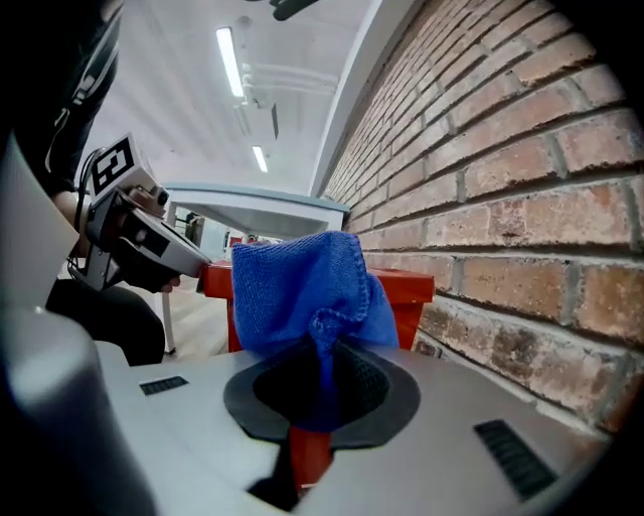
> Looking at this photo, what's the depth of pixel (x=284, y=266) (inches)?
3.6 inches
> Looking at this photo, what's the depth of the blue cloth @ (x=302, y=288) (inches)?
3.8 inches
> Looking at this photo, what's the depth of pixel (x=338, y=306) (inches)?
3.7 inches
